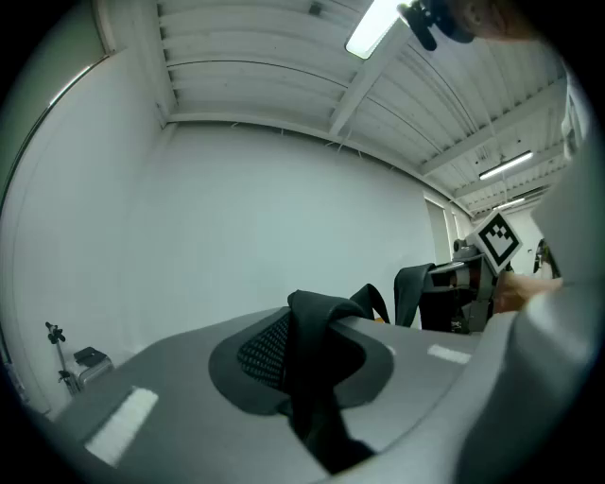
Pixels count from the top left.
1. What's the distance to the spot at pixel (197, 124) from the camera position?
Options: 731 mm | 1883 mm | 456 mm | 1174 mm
1174 mm
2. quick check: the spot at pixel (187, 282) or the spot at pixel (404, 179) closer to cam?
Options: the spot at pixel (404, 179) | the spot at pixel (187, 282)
the spot at pixel (187, 282)
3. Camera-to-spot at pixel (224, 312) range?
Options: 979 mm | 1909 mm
979 mm
